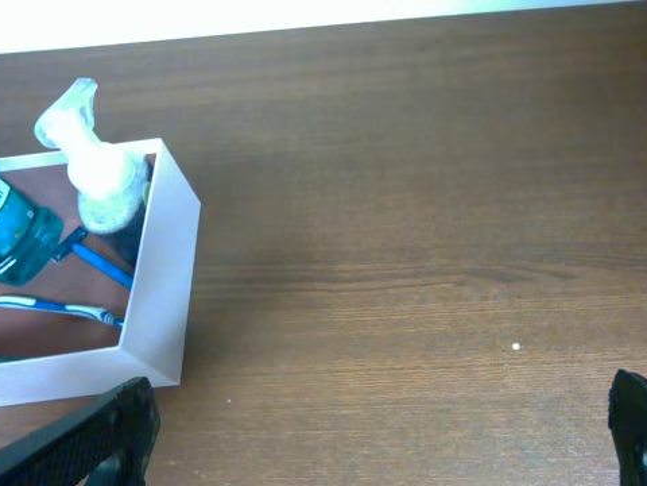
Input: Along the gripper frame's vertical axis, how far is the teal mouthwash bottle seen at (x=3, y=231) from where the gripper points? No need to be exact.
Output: down 8 cm
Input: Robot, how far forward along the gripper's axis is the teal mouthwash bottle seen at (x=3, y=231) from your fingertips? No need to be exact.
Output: 28 cm
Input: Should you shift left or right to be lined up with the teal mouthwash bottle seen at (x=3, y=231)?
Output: left
